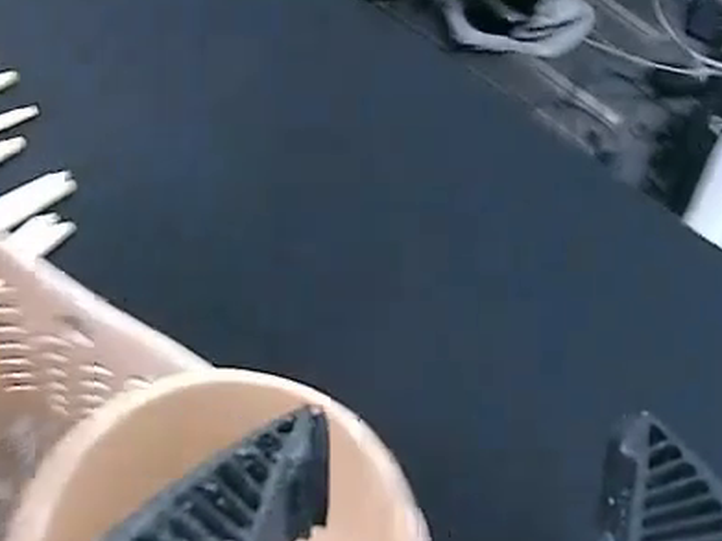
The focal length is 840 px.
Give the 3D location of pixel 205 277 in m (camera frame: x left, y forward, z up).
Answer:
(0.067, 0.365, -0.003)

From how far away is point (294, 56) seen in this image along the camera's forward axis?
0.418 m

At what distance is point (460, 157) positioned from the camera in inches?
16.52

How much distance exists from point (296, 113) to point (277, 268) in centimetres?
8.2

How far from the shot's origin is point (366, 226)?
0.393 meters

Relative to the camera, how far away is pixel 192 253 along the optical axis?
0.367 m

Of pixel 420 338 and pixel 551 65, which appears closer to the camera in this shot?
pixel 420 338

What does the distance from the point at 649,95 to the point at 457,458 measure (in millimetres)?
1061

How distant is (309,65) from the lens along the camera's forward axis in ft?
1.373

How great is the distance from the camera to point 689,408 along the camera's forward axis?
15.61 inches

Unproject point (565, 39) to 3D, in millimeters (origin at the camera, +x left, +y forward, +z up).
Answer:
(-312, 1282, 352)

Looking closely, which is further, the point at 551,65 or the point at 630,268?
the point at 551,65

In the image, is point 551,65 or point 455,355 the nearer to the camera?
point 455,355

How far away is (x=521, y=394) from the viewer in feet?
1.245

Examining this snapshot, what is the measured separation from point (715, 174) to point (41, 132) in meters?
0.861

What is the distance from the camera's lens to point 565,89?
1.256 meters

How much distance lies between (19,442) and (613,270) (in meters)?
0.280

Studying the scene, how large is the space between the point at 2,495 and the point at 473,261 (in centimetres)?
22.3

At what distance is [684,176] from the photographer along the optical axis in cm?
114.2

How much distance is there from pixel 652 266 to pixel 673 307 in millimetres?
23

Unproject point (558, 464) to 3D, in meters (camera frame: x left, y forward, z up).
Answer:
(-0.088, 0.372, -0.087)
